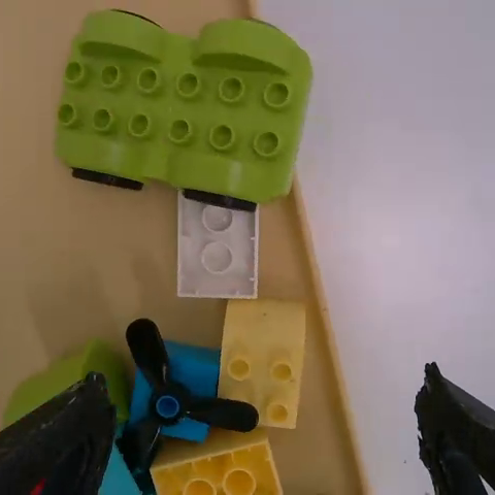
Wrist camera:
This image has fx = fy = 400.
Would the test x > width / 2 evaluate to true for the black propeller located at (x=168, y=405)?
no
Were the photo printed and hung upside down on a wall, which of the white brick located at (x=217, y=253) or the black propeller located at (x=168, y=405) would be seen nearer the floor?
the white brick
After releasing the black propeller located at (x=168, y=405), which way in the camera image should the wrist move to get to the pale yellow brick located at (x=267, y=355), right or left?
right
